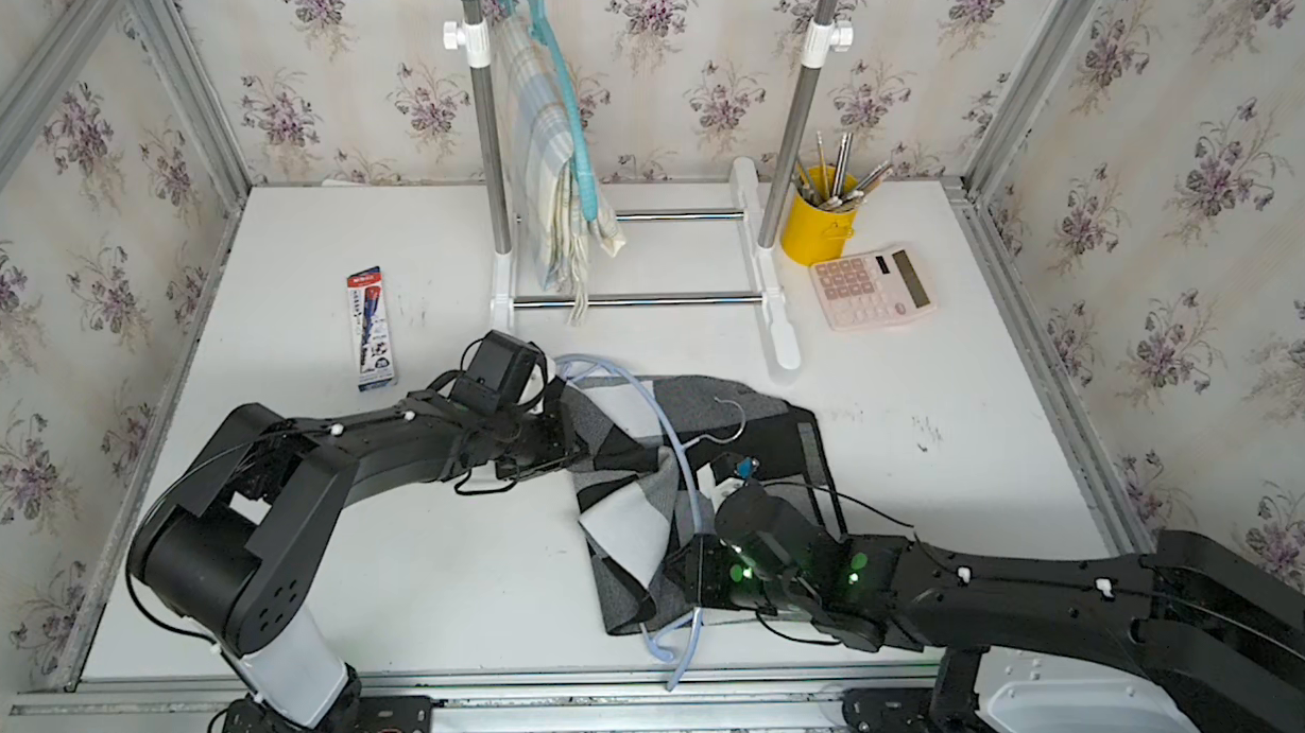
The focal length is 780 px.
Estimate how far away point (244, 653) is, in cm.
45.6
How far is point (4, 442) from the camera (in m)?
0.772
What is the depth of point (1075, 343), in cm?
106.5
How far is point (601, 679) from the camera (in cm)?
80.8
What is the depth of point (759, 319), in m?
1.052
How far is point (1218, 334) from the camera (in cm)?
85.1
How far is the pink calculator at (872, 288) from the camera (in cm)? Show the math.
Physical size ≈ 14.2 cm
Endpoints: (821, 298), (923, 278)
Size in the image = √((923 − 821)² + (298 − 278)²) = 104 px
Distance from the camera = focal length × physical size / size in the image = 780 × 14.2 / 104 = 106.5 cm
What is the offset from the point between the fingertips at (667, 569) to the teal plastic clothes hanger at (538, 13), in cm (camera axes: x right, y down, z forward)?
-13.6, -58.5, -3.8
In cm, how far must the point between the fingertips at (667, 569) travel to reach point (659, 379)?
24.0
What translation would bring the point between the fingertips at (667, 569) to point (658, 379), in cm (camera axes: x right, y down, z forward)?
0.6, -17.8, 16.1
